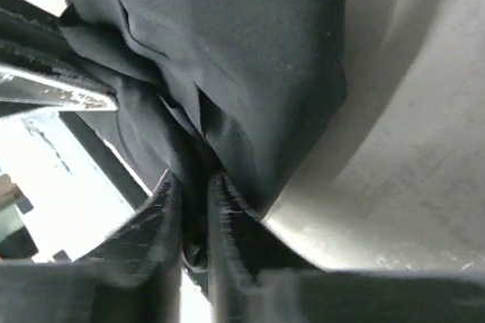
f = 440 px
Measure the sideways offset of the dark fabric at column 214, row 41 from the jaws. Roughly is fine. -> right by 4 millimetres
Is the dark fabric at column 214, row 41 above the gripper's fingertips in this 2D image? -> yes
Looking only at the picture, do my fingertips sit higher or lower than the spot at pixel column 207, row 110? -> lower
